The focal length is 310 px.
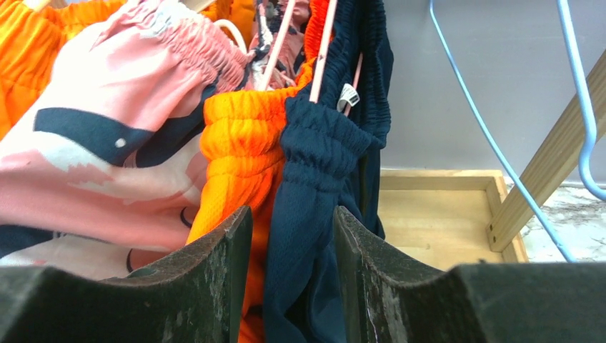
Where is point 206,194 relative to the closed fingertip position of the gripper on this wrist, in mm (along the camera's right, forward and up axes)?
(-44, 5, 8)

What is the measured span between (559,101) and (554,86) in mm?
34

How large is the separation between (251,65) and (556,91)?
1.512ft

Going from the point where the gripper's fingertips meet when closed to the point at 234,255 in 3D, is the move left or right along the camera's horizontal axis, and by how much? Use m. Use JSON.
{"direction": "left", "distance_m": 0.019}

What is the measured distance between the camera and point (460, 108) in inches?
19.71

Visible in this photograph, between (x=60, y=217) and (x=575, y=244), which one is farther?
(x=575, y=244)

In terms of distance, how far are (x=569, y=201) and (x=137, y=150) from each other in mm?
706

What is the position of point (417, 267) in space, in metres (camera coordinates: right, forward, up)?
(0.028, 0.076, -0.023)

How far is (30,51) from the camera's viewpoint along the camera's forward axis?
171 millimetres

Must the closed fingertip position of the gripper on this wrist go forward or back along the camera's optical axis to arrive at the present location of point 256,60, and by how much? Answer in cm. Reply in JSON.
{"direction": "forward", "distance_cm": 8.6}

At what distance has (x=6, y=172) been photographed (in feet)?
0.354

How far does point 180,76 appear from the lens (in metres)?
0.158

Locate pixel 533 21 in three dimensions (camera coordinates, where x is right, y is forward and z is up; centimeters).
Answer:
(28.1, 37.6, 18.7)

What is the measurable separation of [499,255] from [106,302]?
0.612 m

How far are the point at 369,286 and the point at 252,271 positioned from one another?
3.81 inches

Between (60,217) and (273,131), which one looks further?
(273,131)

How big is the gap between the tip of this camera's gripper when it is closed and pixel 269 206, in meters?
0.021

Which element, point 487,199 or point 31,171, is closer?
point 31,171

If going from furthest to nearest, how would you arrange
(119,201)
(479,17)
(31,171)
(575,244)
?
1. (575,244)
2. (479,17)
3. (119,201)
4. (31,171)

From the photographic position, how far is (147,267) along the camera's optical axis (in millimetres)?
79

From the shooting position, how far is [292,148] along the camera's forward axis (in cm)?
15.4

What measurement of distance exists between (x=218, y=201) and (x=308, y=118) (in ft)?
0.201

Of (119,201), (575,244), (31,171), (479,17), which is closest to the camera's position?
(31,171)

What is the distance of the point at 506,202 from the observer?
47.8 cm

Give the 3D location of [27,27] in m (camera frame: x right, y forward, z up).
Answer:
(-0.154, 0.170, 0.081)

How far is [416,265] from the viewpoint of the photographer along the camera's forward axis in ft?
0.257

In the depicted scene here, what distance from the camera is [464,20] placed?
1.278ft
